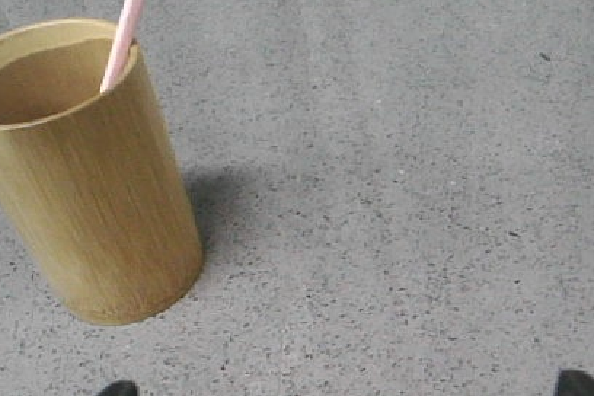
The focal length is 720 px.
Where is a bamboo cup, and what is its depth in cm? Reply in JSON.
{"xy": [76, 159], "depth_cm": 28.5}
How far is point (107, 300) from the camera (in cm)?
34.7
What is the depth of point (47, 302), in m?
0.38
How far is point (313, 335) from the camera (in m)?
0.35
